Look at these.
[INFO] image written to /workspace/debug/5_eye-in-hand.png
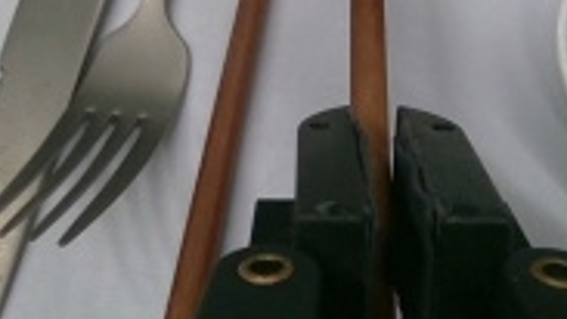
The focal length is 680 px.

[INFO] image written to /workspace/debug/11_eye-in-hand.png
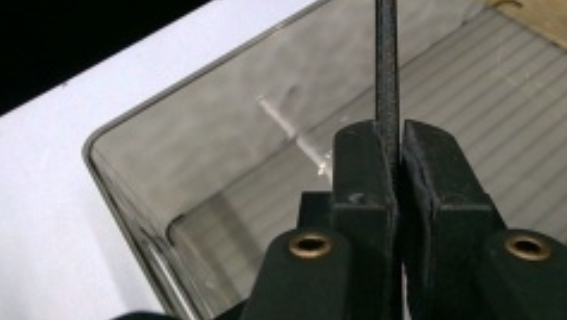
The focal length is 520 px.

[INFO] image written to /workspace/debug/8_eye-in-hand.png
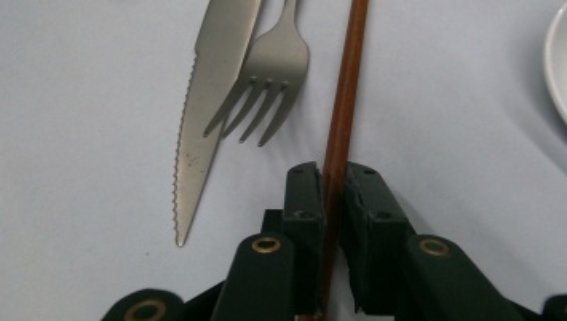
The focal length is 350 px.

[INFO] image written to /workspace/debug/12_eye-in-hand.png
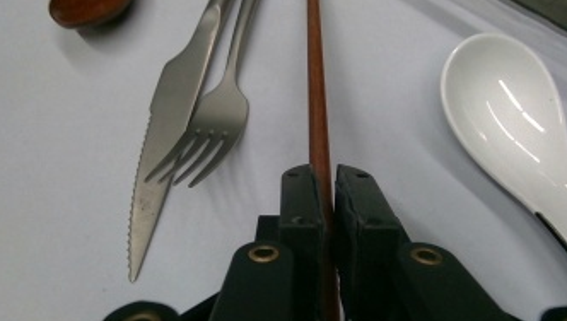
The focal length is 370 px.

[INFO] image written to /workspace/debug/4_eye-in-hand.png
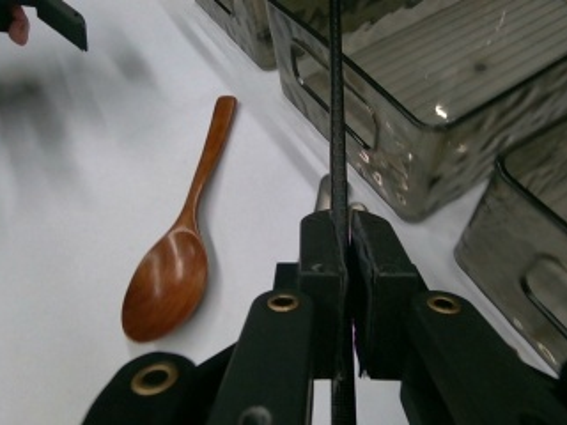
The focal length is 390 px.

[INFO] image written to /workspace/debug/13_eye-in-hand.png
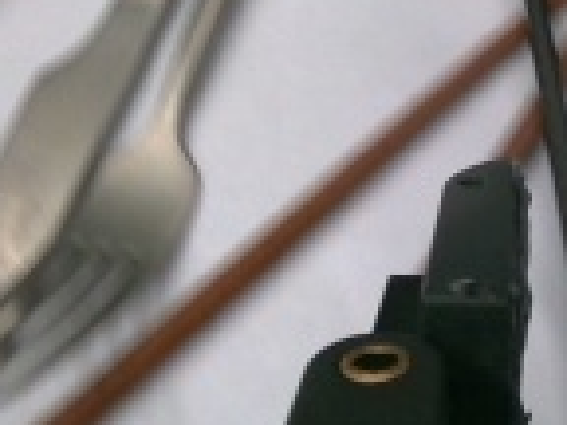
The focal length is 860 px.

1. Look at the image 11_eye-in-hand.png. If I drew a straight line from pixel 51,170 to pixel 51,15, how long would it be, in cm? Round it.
22cm
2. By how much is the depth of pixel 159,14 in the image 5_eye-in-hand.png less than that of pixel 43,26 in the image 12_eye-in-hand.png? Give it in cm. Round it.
4cm
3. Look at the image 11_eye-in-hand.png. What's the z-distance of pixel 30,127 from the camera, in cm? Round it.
35cm
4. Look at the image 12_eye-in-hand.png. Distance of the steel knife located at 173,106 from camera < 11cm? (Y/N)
N
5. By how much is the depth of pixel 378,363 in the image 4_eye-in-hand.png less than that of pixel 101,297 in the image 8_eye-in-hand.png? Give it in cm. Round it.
3cm
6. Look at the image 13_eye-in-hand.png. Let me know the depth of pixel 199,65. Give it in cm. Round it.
19cm
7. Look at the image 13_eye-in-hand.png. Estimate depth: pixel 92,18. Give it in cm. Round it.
21cm
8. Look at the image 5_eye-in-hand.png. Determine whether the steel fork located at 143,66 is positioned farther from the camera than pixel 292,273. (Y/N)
Y
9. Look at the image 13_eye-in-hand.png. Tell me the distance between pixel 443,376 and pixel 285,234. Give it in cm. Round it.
10cm
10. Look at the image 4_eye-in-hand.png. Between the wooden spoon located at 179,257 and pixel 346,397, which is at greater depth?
the wooden spoon located at 179,257
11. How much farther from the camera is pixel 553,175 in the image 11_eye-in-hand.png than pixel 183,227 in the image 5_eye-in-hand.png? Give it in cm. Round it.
11cm
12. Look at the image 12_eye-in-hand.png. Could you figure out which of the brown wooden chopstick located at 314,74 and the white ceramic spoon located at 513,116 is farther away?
the brown wooden chopstick
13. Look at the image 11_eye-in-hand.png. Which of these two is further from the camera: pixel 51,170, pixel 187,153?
pixel 51,170
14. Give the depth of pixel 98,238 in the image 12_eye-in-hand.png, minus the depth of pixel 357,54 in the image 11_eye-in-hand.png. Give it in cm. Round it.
-14cm
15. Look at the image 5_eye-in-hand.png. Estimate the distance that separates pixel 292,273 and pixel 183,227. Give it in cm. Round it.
7cm
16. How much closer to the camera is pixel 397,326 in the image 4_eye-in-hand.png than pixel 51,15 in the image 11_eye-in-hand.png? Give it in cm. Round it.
41cm
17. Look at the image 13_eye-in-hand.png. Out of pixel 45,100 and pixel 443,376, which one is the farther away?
pixel 45,100
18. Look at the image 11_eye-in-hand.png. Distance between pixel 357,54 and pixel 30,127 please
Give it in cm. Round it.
22cm
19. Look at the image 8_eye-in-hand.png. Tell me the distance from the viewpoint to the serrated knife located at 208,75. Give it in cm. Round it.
13cm
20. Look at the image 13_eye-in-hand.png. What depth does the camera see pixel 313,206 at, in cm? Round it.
17cm
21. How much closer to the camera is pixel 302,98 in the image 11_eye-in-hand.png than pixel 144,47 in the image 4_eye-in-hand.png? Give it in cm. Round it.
8cm
